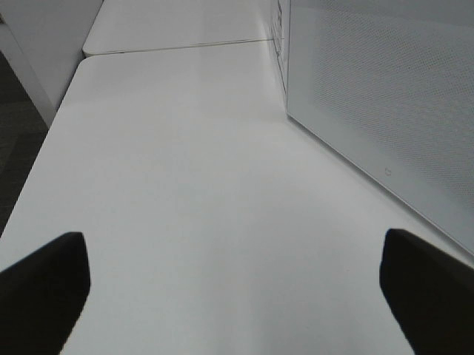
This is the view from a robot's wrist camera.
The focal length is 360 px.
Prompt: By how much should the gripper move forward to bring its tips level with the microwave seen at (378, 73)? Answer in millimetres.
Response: Approximately 257 mm.

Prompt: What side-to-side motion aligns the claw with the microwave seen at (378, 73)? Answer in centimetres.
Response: Looks like 14.1 cm right.

